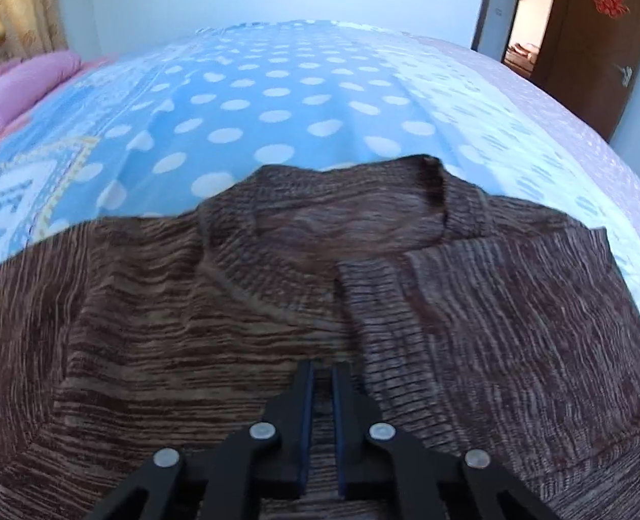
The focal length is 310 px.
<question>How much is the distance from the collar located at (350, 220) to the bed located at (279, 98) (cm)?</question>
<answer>approximately 21.6 cm</answer>
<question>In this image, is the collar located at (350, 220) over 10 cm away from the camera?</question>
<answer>yes</answer>
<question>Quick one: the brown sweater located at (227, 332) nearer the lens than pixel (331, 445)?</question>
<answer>no</answer>
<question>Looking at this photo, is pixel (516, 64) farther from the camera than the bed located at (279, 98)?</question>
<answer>yes</answer>
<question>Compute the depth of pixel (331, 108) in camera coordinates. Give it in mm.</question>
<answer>approximately 289 mm</answer>
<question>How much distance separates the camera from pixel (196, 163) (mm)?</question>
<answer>approximately 226 mm</answer>
